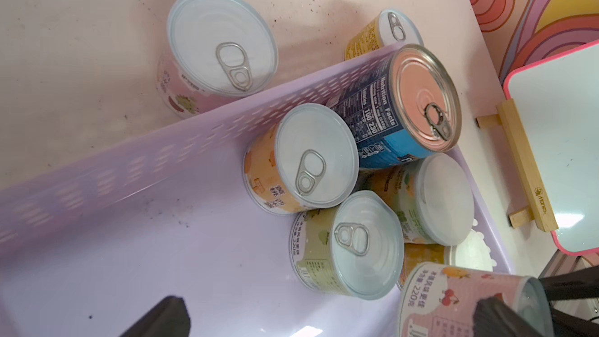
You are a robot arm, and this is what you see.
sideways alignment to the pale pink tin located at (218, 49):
2.9 inches to the left
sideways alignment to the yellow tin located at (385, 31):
2.3 inches to the right
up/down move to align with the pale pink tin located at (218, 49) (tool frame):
1.9 inches up
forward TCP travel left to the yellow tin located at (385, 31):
10.7 inches
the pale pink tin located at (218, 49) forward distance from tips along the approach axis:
5.7 inches
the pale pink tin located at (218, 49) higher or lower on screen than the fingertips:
higher
